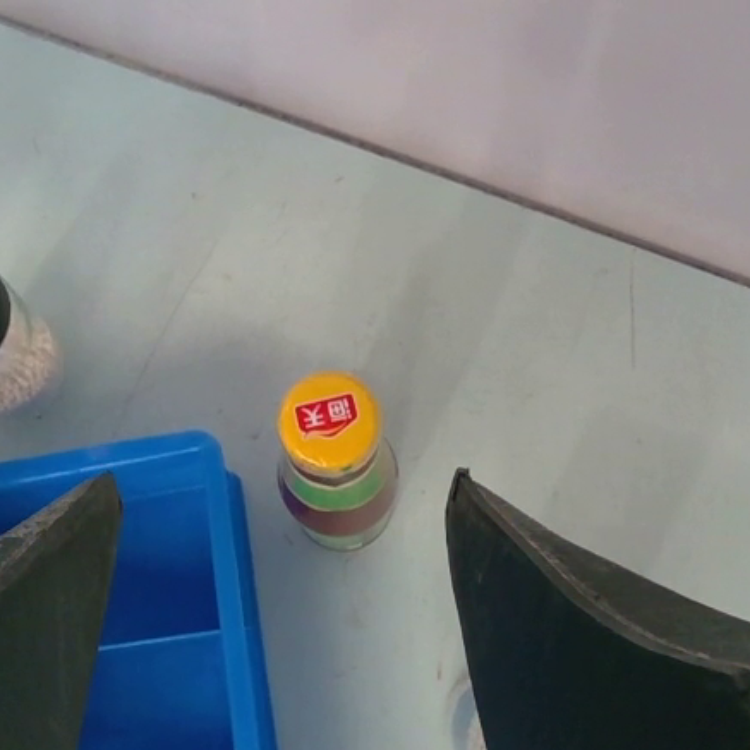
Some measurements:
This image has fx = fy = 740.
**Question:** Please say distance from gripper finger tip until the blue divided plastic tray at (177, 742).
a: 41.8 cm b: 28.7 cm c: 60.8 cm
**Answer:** b

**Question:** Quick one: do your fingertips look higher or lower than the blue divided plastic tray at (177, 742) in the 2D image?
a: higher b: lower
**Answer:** a

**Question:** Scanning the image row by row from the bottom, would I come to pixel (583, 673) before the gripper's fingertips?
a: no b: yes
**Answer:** b

